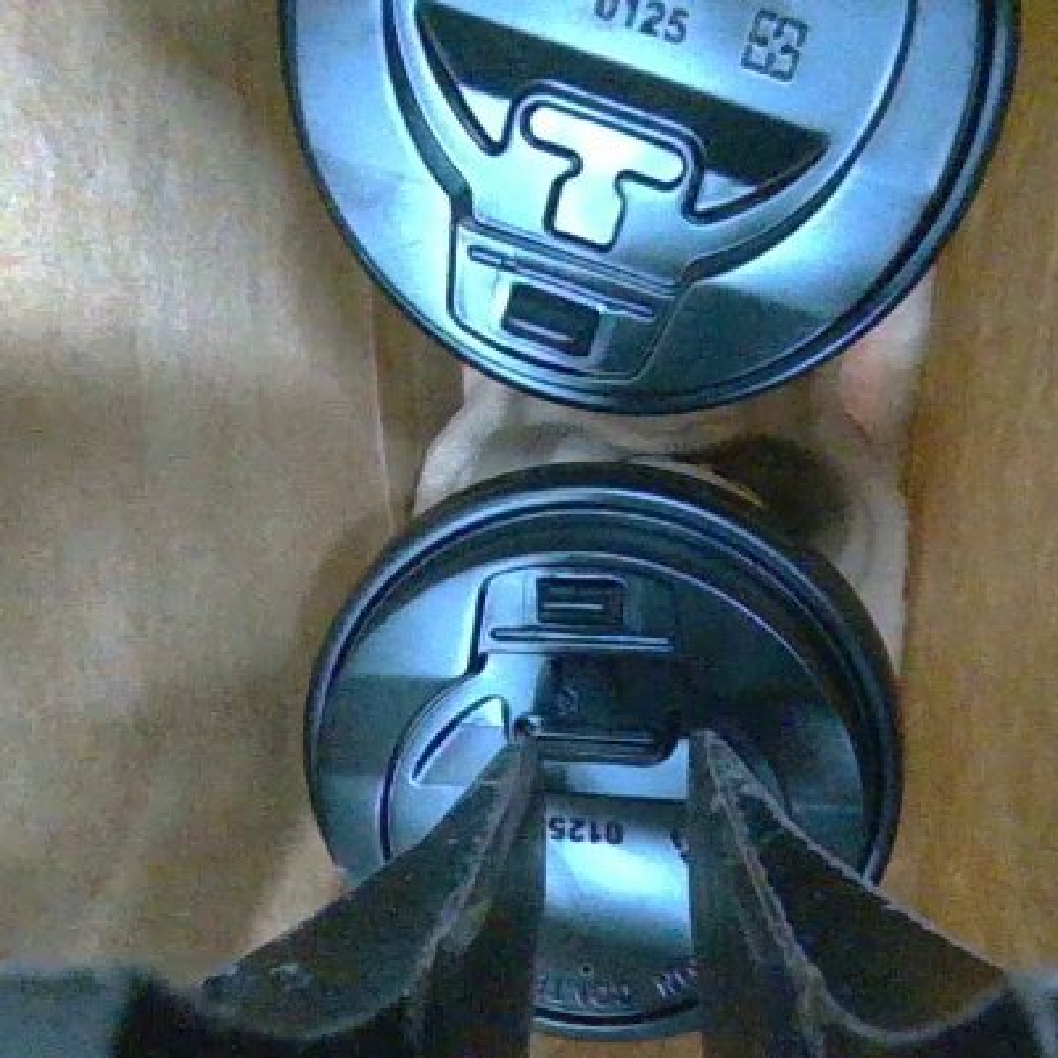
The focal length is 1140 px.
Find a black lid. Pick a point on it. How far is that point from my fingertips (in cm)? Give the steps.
Where the fingertips would meet: pixel (615, 765), depth ≈ 15.0 cm
Black lid: pixel (653, 186), depth ≈ 15.3 cm
Ahead = object depth - fingertip depth = 15.3 - 15.0 = 0.3 cm
Right of the fingertips ≈ 0.5 cm
Down from the fingertips ≈ -7.7 cm
Straight-line distance = √(ahead² + right² + down²) = √(0.3² + 0.5² + (-7.7)²) = 7.7 cm
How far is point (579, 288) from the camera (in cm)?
15.8
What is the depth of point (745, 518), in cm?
18.2
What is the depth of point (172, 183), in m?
0.153
